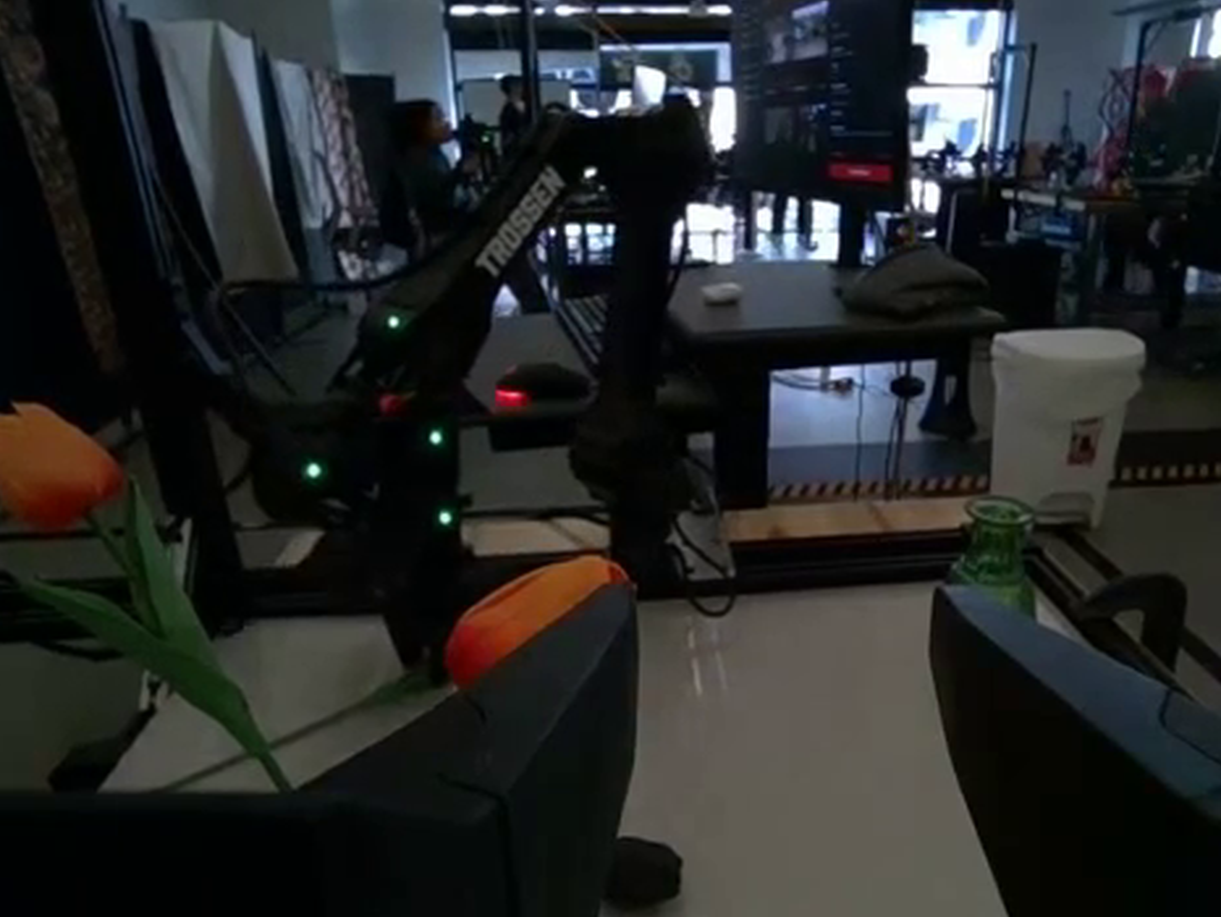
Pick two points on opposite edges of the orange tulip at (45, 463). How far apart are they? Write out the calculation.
True size ≈ 4.1 cm
Opposite edges: (12, 415), (81, 514)
Size in pixels = √((81 − 12)² + (514 − 415)²) = 121 px
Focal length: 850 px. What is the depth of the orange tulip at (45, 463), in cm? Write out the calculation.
Depth = focal length × true size ÷ size in pixels = 850 × 4.1 ÷ 121 = 28.8 cm
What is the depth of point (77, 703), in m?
0.63
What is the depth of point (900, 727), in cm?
59.7
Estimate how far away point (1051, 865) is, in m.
0.08
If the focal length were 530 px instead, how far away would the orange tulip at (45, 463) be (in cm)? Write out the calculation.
Depth = focal length × true size ÷ size in pixels = 530 × 4.1 ÷ 121 = 18.0 cm
